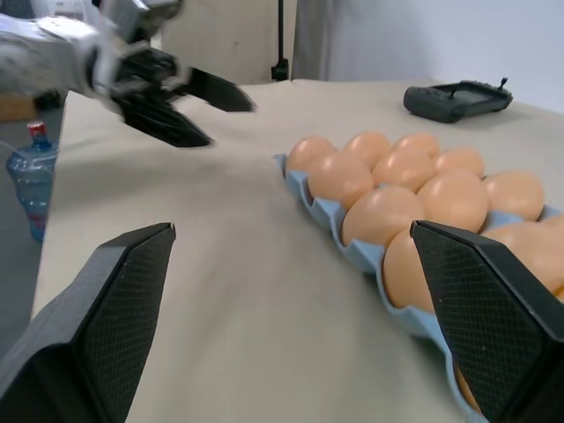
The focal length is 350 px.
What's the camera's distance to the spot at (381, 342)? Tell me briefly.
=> Around 17.2 cm.
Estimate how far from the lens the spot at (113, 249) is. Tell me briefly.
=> Roughly 7.4 cm from the viewpoint.
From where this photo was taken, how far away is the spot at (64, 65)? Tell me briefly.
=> About 28.7 cm from the camera.
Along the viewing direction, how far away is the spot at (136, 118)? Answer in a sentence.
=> That's 27.8 cm.
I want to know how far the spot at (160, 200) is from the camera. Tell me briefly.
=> Around 28.4 cm.
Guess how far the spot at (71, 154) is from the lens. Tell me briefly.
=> Close to 35.4 cm.
